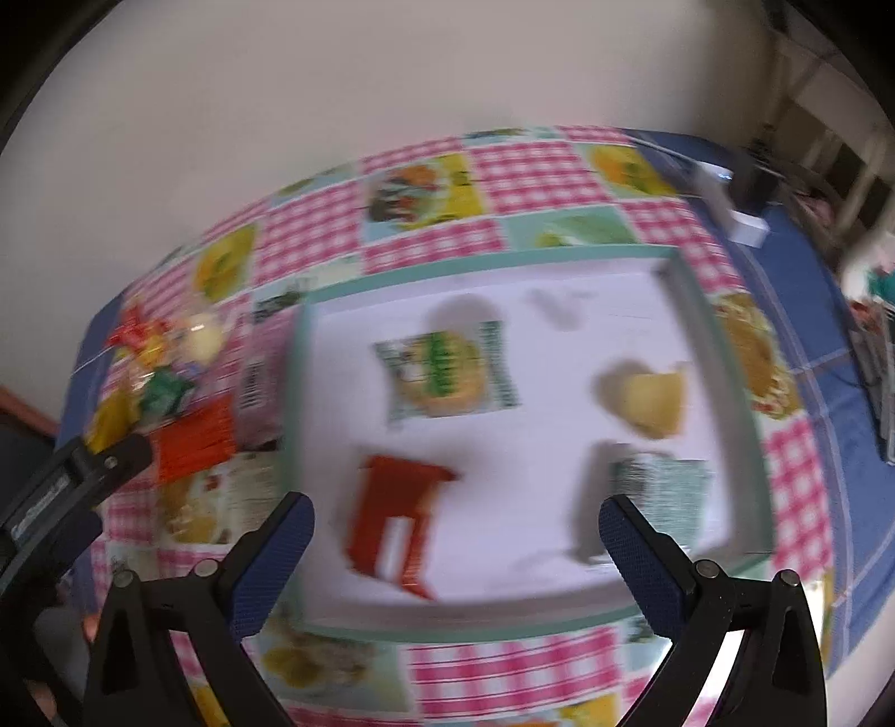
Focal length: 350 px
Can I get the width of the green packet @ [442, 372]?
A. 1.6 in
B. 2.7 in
B
